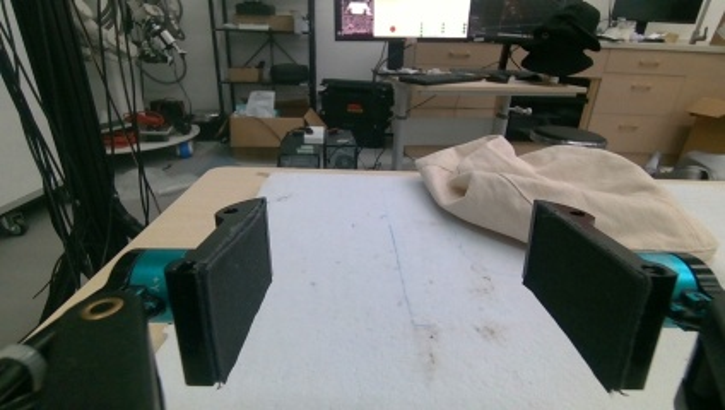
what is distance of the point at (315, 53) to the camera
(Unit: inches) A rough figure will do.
109 in
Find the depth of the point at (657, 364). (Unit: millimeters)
197 mm
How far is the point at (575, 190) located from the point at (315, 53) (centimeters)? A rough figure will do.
276 cm
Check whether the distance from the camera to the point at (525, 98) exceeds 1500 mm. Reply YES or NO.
YES
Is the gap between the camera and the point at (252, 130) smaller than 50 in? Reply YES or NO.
NO
